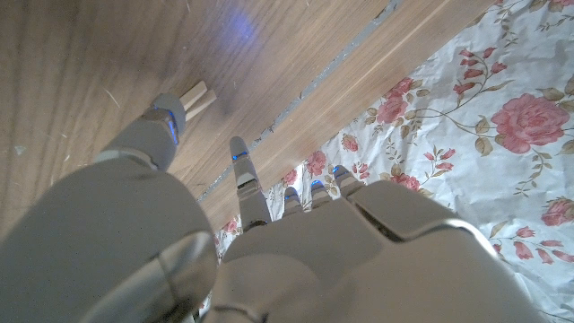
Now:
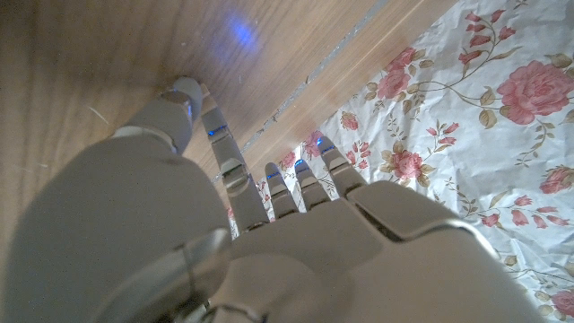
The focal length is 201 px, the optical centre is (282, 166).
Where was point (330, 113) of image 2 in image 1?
[331, 134]
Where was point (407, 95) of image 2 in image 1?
[405, 121]
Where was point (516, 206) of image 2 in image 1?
[518, 238]
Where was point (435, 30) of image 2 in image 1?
[431, 63]
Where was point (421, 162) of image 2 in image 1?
[418, 186]
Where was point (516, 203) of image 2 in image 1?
[517, 234]
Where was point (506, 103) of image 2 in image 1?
[501, 132]
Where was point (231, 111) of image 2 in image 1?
[228, 114]
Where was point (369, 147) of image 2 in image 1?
[367, 169]
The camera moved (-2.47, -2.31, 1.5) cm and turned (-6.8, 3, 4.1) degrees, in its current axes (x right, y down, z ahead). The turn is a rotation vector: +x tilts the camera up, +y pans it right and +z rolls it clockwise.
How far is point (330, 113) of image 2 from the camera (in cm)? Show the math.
Same point in image 1: (331, 134)
Lens distortion: small
With the camera's turn undone = (331, 134) rotated by (6.8, -3, -4.1) degrees = (318, 106)
Shift in x = 318 - 330 = -12 px
Pixels from centre = 318 - 282 = 36 px
Depth = (focal length * move right - pixels from centre * move ahead) / shift = (201 * (-2.47) - 36 * 1.5) / (-12) = (-496.47 - 54) / (-12) = -550.47 / (-12) = 45.9 cm
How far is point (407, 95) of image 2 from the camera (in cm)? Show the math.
Same point in image 1: (405, 121)
Lens distortion: small, but non-square pixels can throw off triangulation
Estimated depth: about 40.2 cm
